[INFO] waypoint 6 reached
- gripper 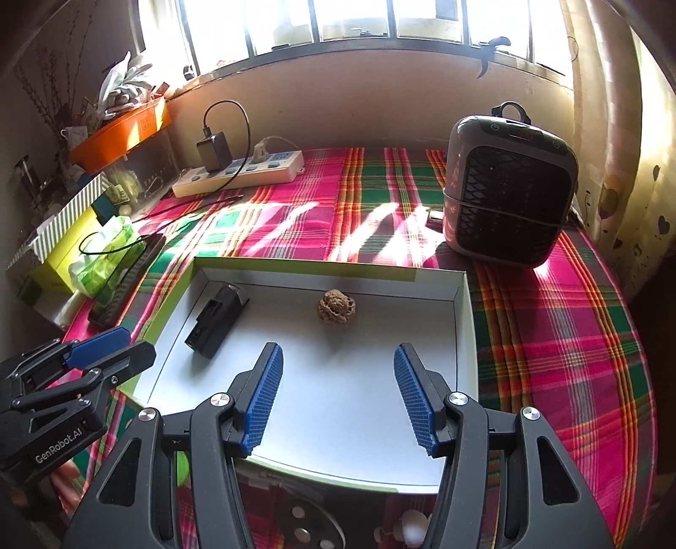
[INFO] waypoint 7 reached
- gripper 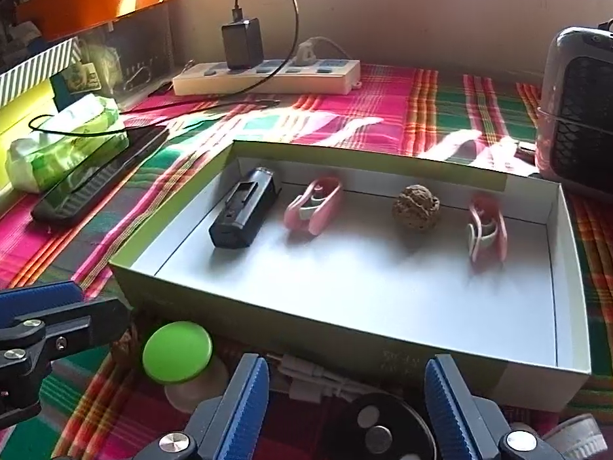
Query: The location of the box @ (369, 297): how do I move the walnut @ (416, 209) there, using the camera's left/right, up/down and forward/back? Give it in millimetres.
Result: left by 29 / down by 50 / back by 19
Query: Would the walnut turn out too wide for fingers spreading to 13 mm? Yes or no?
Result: yes
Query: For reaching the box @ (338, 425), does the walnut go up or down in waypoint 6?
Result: down
